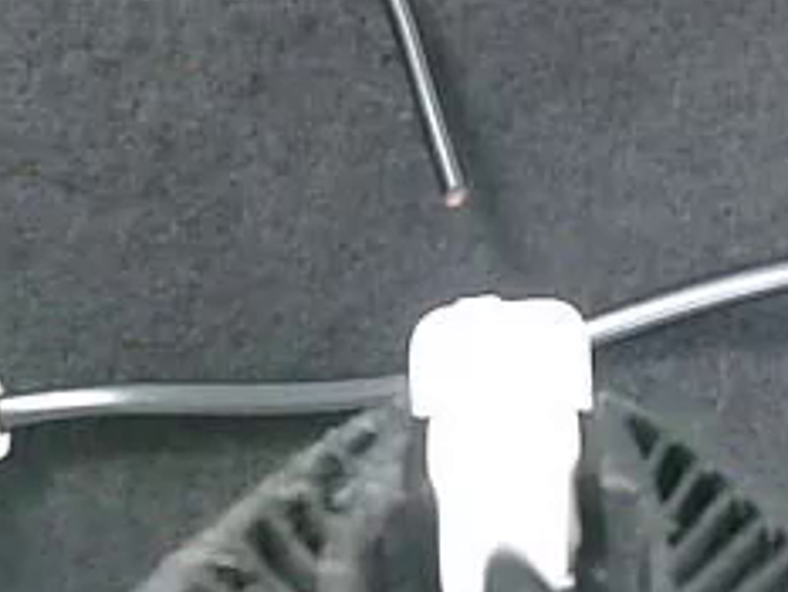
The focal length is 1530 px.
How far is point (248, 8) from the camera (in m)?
0.224
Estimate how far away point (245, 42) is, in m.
0.223
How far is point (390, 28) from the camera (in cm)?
22.4
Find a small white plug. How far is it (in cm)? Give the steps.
Pixel: (495, 441)
Endpoints: (427, 460), (576, 467)
Span in the image = sqrt((576 - 427)**2 + (467 - 460)**2) = 149 px
Actual span ~ 1.2 cm
Depth = focal length * actual span / span in the image = 1530 * 1.2 / 149 = 12.3 cm
